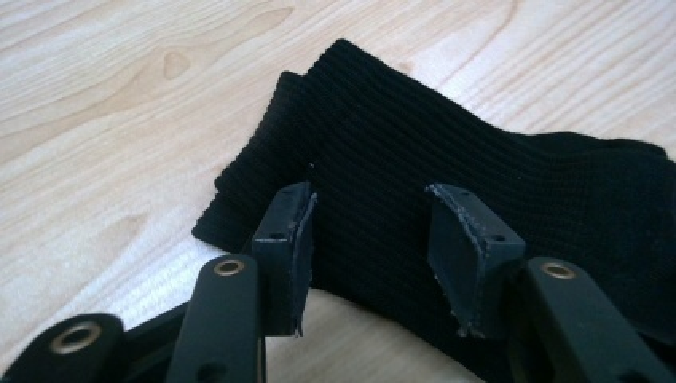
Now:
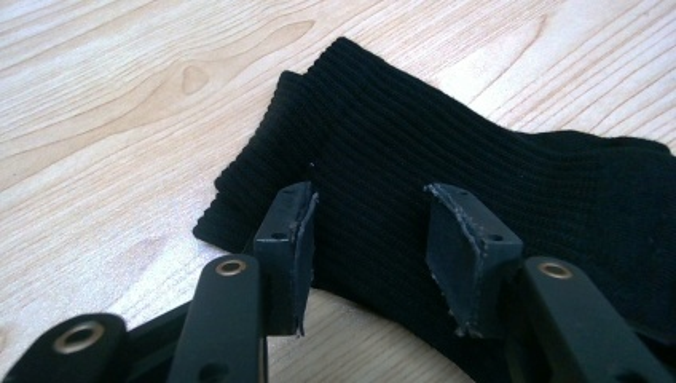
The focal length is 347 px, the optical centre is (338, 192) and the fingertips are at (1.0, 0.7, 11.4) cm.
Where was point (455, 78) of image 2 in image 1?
[428, 61]
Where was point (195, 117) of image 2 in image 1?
[176, 100]
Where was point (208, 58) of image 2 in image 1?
[189, 44]
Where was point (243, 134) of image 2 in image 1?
[222, 116]
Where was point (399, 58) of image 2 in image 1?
[375, 42]
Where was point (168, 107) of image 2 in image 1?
[150, 91]
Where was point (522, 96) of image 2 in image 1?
[492, 77]
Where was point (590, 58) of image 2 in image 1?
[559, 41]
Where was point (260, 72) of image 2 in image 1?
[240, 57]
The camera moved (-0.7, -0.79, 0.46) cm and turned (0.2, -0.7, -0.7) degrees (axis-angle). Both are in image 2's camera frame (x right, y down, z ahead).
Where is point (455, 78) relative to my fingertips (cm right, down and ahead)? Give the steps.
Match in image 1: (428, 61)
Lens distortion: small
Corrected for the turn = (428, 61) rotated by (-0.2, 0.7, 0.7) degrees = (434, 63)
Parallax in x = 434 - 455 = -21 px
Pixels from centre = 434 - 338 = 96 px
Depth = (focal length * move right - pixels from centre * move ahead) / parallax = (347 * (-0.7) - 96 * 0.46) / (-21) = (-242.9 - 44.16) / (-21) = -287.06 / (-21) = 13.7 cm
Right of the camera = (x - centre x) * depth / focal length = (455 - 338) * 13.7 / 347 = 4.6 cm
Down from the camera = (y - centre y) * depth / focal length = (78 - 192) * 13.7 / 347 = -4.5 cm
From the fingertips = (right, down, depth) - fingertips = (4.6, -4.5, 13.7) - (1.0, 0.7, 11.4) = (3.6, -5.2, 2.3) cm
If I closed now, would that point be between the fingertips? no
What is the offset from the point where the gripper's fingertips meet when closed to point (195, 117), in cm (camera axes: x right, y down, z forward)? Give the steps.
Match in image 1: (176, 100)
Lens distortion: small
Corrected for the turn = (176, 100) rotated by (-0.2, 0.7, 0.7) degrees = (182, 100)
Parallax in y = 100 - 117 = -17 px
Pixels from centre = 100 - 192 = -92 px
Depth = (focal length * move down - pixels from centre * move ahead) / parallax = (347 * (-0.79) - (-92) * 0.46) / (-17) = (-274.13 - (-42.32)) / (-17) = -231.81 / (-17) = 13.6 cm
Right of the camera = (x - centre x) * depth / focal length = (195 - 338) * 13.6 / 347 = -5.6 cm
Down from the camera = (y - centre y) * depth / focal length = (117 - 192) * 13.6 / 347 = -2.9 cm
From the fingertips = (right, down, depth) - fingertips = (-5.6, -2.9, 13.6) - (1.0, 0.7, 11.4) = (-6.6, -3.6, 2.2) cm
If I closed now, would that point be between the fingertips? no
